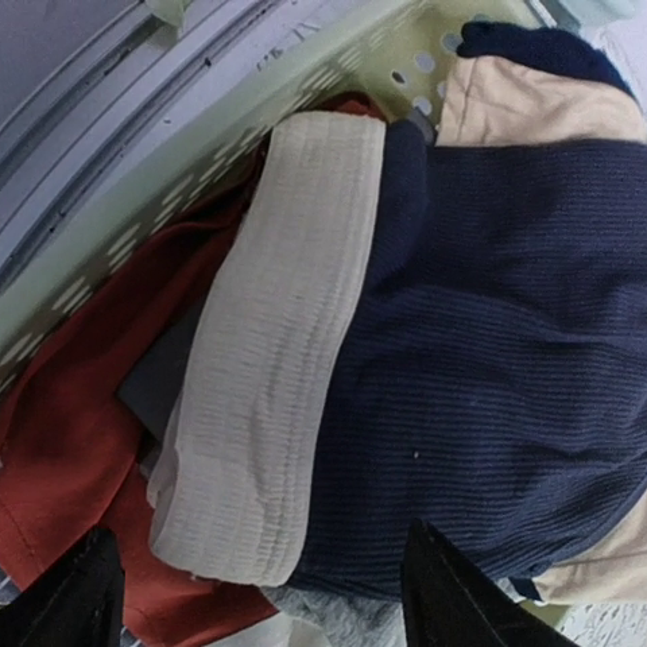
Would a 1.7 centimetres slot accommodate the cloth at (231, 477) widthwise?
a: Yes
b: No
b
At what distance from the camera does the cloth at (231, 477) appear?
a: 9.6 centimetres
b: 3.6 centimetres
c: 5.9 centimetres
a
